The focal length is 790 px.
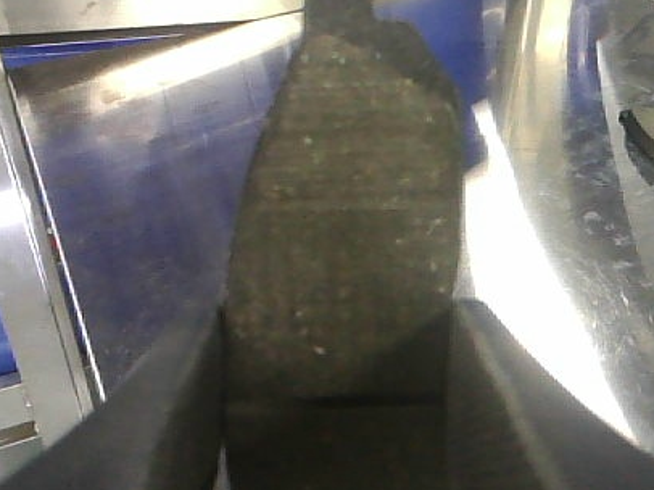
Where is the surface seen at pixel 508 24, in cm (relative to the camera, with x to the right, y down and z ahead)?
(17.2, -20.8, 73.3)

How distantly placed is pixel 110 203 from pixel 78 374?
0.373 m

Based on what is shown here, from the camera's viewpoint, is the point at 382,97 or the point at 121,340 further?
the point at 121,340

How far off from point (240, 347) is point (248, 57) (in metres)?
0.593

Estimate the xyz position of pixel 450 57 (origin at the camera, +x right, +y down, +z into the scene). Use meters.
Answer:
(0.109, -0.166, 0.685)

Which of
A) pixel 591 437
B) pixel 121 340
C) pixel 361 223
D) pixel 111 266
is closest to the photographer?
pixel 591 437

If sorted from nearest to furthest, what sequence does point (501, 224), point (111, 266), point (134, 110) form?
point (111, 266)
point (501, 224)
point (134, 110)

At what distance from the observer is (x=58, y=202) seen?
20.92 inches

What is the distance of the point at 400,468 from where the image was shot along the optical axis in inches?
4.71

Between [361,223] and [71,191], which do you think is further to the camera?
[71,191]

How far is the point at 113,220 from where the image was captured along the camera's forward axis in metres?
0.519

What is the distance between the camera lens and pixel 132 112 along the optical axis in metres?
0.610

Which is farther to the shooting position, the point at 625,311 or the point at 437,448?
the point at 625,311

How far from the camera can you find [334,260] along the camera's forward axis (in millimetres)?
109

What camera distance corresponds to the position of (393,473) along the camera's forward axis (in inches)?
4.71

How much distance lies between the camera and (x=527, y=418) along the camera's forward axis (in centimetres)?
8.5

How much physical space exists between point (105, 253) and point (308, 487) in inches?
15.75

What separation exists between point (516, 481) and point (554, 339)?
0.392 metres

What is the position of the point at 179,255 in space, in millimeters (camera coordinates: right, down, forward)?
(-91, 6, 495)

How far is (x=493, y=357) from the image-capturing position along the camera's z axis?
0.098 meters

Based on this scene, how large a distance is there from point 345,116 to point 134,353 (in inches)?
13.82

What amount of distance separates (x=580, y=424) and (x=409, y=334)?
3.2cm

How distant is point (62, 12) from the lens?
64.5cm
